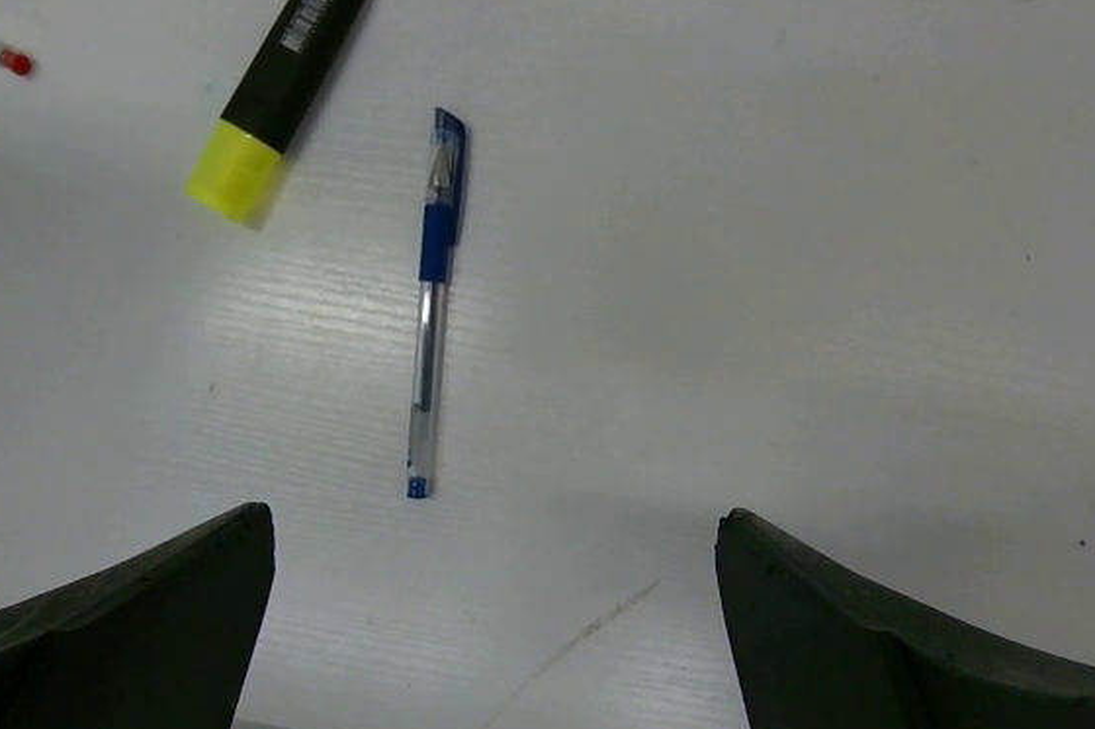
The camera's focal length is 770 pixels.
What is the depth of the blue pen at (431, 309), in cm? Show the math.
Real size ≈ 14.6 cm
Endpoints: (411, 497), (453, 116)
Size in pixels = √((453 − 411)² + (497 − 116)²) = 383 px
Distance from the camera = focal length × real size / size in pixels = 770 × 14.6 / 383 = 29.4 cm
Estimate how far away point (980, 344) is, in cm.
28.0
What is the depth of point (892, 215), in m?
0.281
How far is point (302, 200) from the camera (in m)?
0.302
